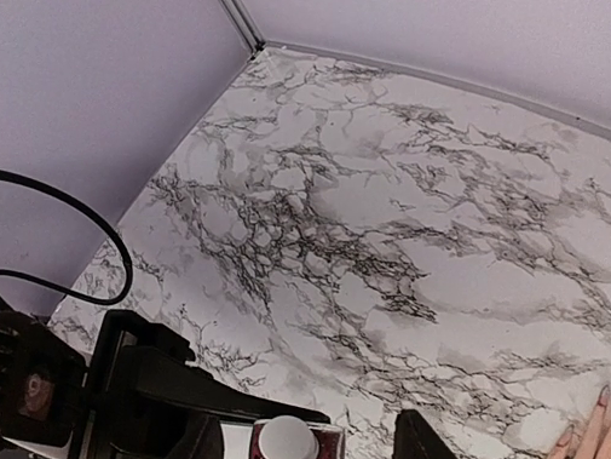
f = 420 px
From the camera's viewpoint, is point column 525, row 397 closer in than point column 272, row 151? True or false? True.
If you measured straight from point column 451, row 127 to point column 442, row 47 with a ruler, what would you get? Approximately 13.2 centimeters.
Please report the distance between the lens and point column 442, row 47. Approximately 56.0 centimeters.
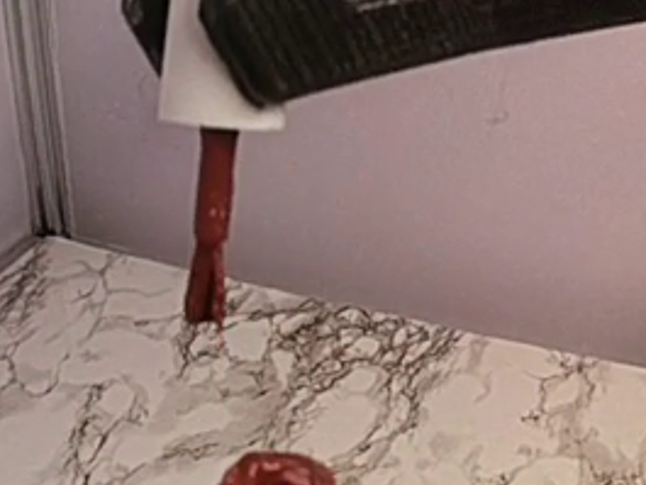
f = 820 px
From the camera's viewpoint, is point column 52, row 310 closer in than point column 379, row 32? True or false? False.
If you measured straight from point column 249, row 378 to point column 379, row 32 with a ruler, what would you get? Approximately 56.3 centimeters.
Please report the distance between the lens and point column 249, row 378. Approximately 64.1 centimeters.
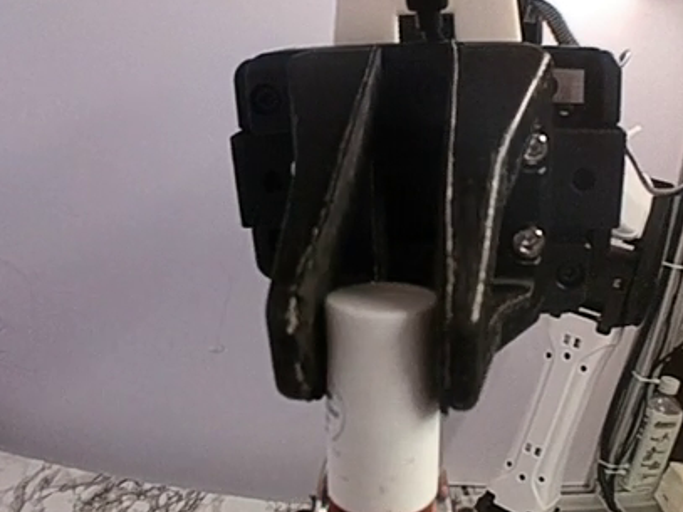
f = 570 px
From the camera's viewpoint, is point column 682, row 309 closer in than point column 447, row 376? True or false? False.
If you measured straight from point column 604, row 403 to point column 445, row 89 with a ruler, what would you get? Approximately 77.3 centimeters.
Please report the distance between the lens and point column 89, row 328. Approximately 65.6 centimeters.
